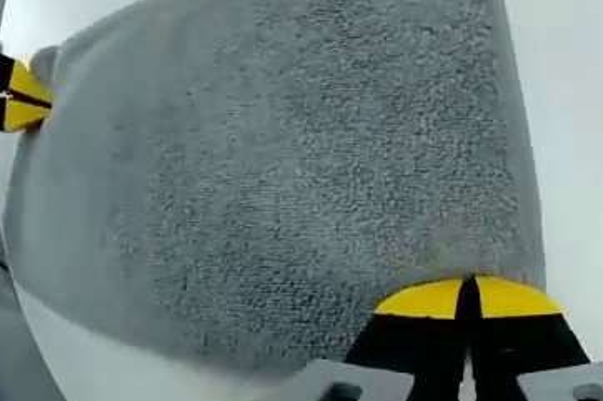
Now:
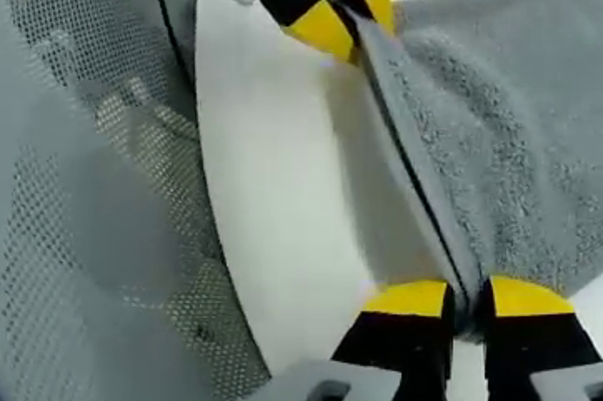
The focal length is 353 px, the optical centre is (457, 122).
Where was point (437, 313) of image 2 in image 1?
on the gripper
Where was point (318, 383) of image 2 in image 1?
on the gripper
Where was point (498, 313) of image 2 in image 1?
on the gripper
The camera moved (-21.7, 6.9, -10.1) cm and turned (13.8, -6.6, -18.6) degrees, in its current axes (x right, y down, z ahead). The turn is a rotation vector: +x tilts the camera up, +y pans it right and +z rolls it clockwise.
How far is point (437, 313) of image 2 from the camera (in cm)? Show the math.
Match in image 1: it moves with the camera, so can't triangulate
Depth by eye ≈ 8.5 cm
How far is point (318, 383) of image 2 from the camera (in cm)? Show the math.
Match in image 1: it moves with the camera, so can't triangulate
Depth by eye ≈ 5.0 cm
